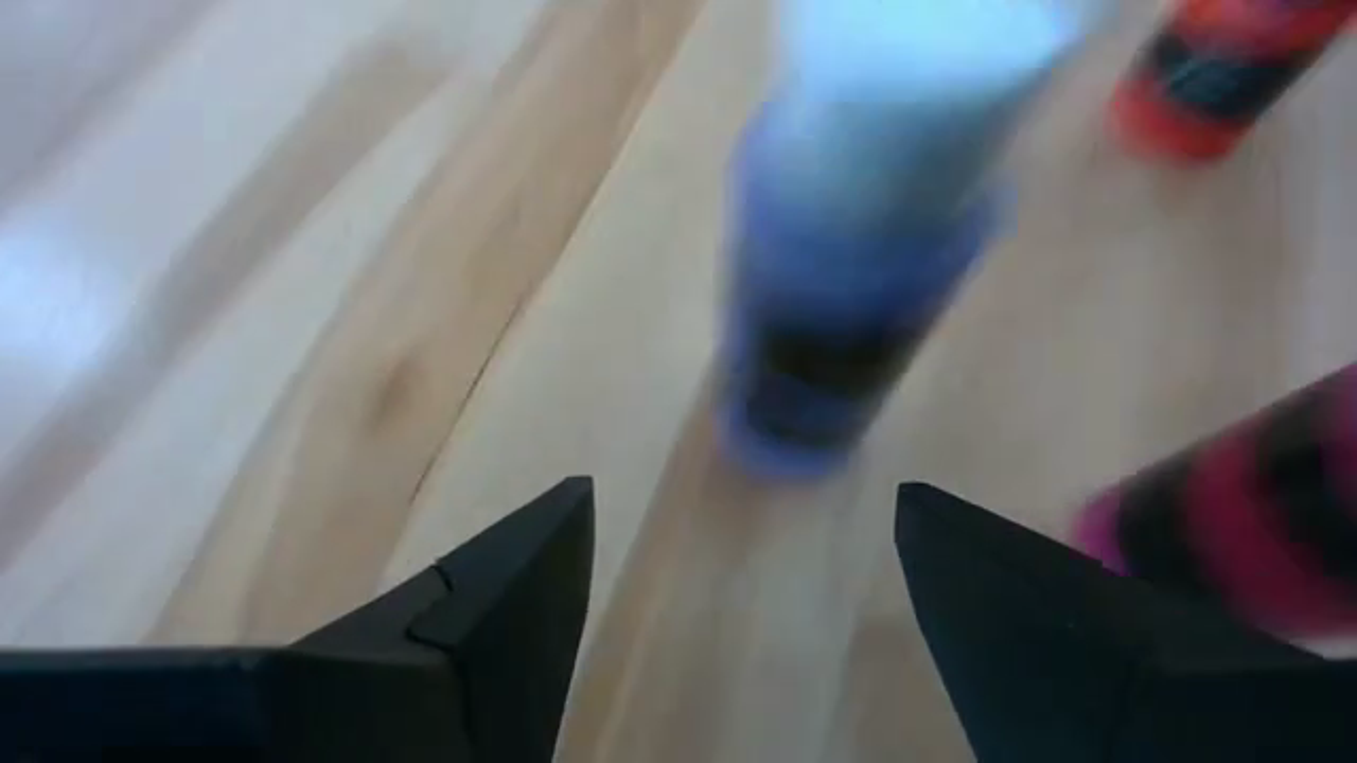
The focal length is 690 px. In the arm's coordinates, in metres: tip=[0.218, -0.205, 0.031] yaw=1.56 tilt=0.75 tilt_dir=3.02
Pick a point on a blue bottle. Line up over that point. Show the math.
Blue bottle: pixel (859, 255)
Spot straight below the gripper: (718, 544)
Gap right in the picture ≈ 0.007 m
Gap up in the picture ≈ 0.022 m
Picture right, in the arm's axes = (cos(yaw), sin(yaw)) = (cos(1.56), sin(1.56)) = (0.011, 1.000)
Picture up, in the arm's axes = (-sin(yaw), cos(yaw)) = (-1.000, 0.011)
Move = gap right × picture right + gap up × picture up = 0.007 × (0.011, 1.000) + 0.022 × (-1.000, 0.011) = (-0.022, 0.007) m
New position = tip + move = (0.218, -0.205) + (-0.022, 0.007) = (0.196, -0.198) m
Distance to move = √((-0.022)² + 0.007²) = 0.023 m
Lined up before moving (within 0.02 m)? 0.023 ≥ 0.02, so no
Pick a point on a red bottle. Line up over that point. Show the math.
Red bottle: pixel (1220, 75)
Spot straight below the gripper: (718, 544)
Gap right in the picture ≈ 0.114 m
Gap up in the picture ≈ 0.102 m
Picture right, in the arm's axes = (cos(yaw), sin(yaw)) = (cos(1.56), sin(1.56)) = (0.011, 1.000)
Picture up, in the arm's axes = (-sin(yaw), cos(yaw)) = (-1.000, 0.011)
Move = gap right × picture right + gap up × picture up = 0.114 × (0.011, 1.000) + 0.102 × (-1.000, 0.011) = (-0.101, 0.115) m
New position = tip + move = (0.218, -0.205) + (-0.101, 0.115) = (0.117, -0.090) m
Distance to move = √((-0.101)² + 0.115²) = 0.153 m
Lined up before moving (within 0.02 m)? 0.153 ≥ 0.02, so no
